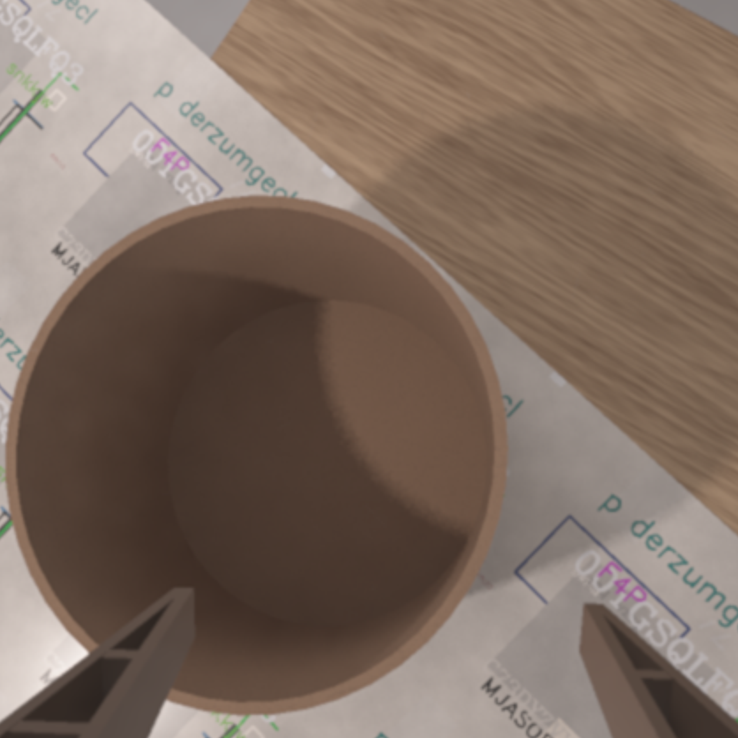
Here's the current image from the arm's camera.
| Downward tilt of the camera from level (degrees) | 78° |
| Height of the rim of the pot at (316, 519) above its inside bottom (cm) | 14.2cm |
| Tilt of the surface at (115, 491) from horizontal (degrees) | 88° |
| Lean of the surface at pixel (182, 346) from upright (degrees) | 3° |
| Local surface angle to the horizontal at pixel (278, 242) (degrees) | 89° |
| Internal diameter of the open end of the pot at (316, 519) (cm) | 19.0cm |
